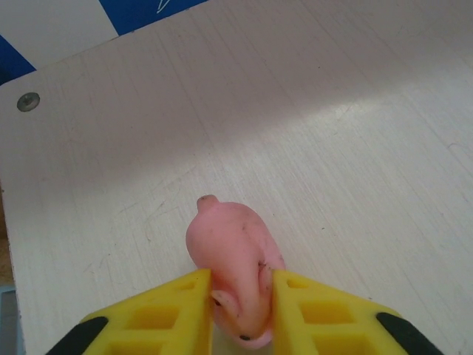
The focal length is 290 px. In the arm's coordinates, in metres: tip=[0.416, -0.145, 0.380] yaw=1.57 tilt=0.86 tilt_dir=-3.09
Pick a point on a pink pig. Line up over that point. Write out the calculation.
Pink pig: pixel (225, 240)
Spot straight below the gripper: (241, 285)
Error right in the image ≈ -0.004 m
Error up in the image ≈ 0.013 m
Image right, in the arm's axes = (cos(yaw), sin(yaw)) = (cos(1.57), sin(1.57)) = (0.001, 1.000)
Image up, in the arm's axes = (-sin(yaw), cos(yaw)) = (-1.000, 0.001)
Move = error right * image right + error up * image up = -0.004 * (0.001, 1.000) + 0.013 * (-1.000, 0.001) = (-0.013, -0.004) m
Goal = tip + move = (0.416, -0.145) + (-0.013, -0.004) = (0.403, -0.149) m
Length of the move = sqrt((-0.013)^2 + (-0.004)^2) = 0.014 m
Lined up already (within 0.02 m)? 0.014 < 0.02, so yes
